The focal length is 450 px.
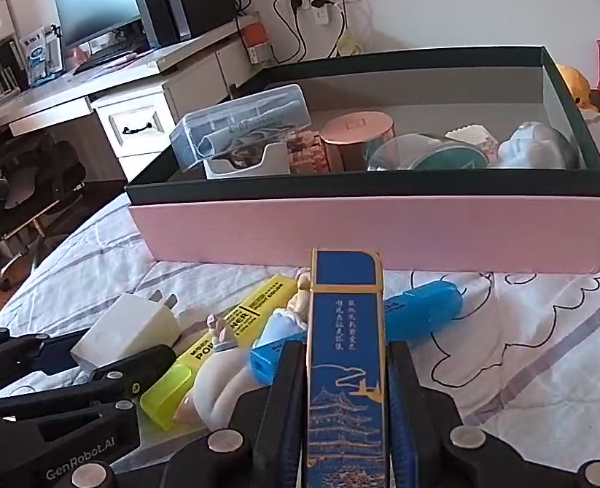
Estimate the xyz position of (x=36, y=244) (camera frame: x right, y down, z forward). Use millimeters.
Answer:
(-1189, 0, 1771)

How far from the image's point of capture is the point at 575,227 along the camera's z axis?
0.604 feet

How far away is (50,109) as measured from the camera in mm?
1272

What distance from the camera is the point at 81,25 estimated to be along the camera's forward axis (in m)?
1.504

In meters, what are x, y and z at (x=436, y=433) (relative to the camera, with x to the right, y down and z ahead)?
(0.025, 0.036, 0.077)

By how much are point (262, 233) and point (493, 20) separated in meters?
1.240

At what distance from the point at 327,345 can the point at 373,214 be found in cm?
12.6

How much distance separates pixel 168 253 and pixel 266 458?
9.44 inches

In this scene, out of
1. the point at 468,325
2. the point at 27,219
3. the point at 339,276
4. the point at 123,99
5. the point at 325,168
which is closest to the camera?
the point at 339,276

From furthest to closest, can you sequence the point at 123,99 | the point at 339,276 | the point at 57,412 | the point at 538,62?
the point at 123,99 → the point at 538,62 → the point at 57,412 → the point at 339,276

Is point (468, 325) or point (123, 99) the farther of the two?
point (123, 99)

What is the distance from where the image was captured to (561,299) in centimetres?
18.7

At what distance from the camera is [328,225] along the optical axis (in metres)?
0.235

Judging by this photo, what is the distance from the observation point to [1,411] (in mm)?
132

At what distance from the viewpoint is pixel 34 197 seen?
1602mm

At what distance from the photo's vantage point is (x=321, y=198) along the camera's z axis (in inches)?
8.96

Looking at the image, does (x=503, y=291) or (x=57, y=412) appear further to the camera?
(x=503, y=291)

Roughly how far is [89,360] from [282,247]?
123 mm

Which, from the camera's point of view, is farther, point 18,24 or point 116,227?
point 18,24

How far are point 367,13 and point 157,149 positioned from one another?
0.760 metres

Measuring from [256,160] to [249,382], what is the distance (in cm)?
15.7

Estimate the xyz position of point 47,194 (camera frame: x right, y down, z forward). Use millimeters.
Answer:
(-1044, -201, 1637)

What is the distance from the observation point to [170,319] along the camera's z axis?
228 millimetres
